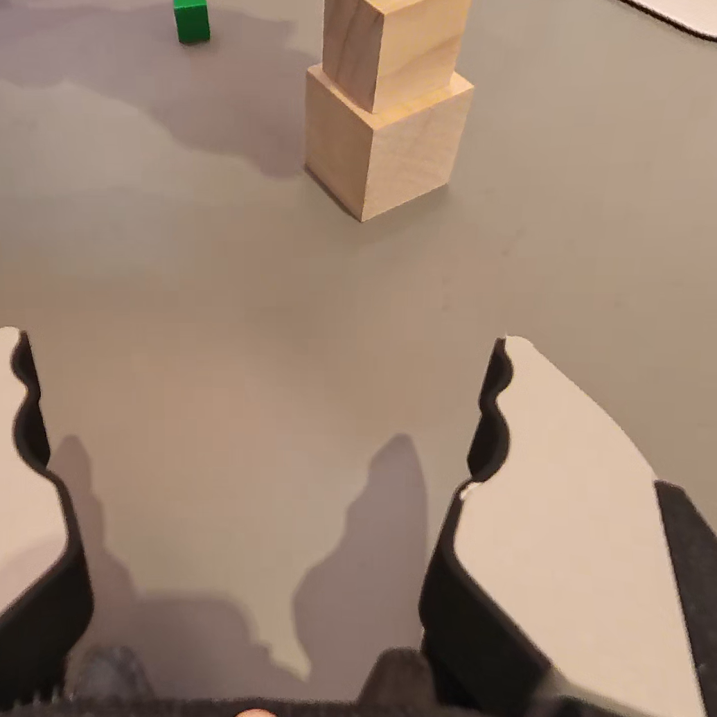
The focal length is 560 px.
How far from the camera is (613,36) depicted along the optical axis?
1.191 feet

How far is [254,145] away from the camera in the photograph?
29.1 cm

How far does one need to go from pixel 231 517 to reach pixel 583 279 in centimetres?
17.8

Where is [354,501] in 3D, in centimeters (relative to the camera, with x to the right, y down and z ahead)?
(-0.4, 5.0, 19.5)

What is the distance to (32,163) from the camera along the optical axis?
270mm

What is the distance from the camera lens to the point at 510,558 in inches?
2.97

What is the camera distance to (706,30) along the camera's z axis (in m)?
0.364

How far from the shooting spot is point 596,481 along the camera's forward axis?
0.298 ft

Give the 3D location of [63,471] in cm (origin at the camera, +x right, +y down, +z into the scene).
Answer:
(-10.9, 4.2, 18.8)

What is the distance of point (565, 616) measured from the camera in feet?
0.229

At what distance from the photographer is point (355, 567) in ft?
0.603

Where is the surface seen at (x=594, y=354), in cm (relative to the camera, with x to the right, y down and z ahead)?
(8.8, -0.1, 23.8)

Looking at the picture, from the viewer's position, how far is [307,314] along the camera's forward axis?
23.6 centimetres
